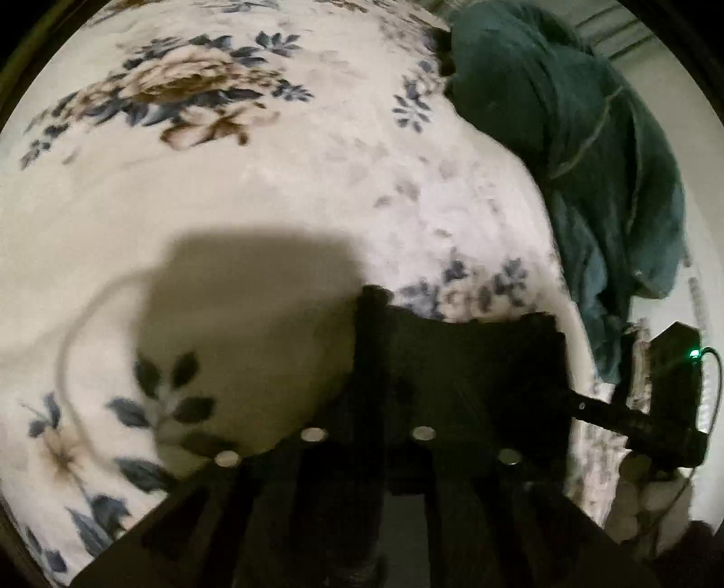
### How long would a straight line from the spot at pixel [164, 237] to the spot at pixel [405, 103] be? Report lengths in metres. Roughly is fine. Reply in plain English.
A string stretched from the spot at pixel [164, 237] to the spot at pixel [405, 103] would measure 0.28 m.

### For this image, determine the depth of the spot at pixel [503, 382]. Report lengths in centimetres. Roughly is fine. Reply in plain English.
Along the camera's viewing axis, the spot at pixel [503, 382] is 19 cm out.

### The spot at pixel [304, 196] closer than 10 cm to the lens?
nope

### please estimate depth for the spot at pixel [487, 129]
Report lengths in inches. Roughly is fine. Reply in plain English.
In this image, the depth of the spot at pixel [487, 129] is roughly 12 in.

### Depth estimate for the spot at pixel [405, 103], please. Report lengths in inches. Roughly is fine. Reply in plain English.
The spot at pixel [405, 103] appears at a camera distance of 10 in.

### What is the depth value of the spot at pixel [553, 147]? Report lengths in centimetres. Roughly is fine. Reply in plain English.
The spot at pixel [553, 147] sits 29 cm from the camera.

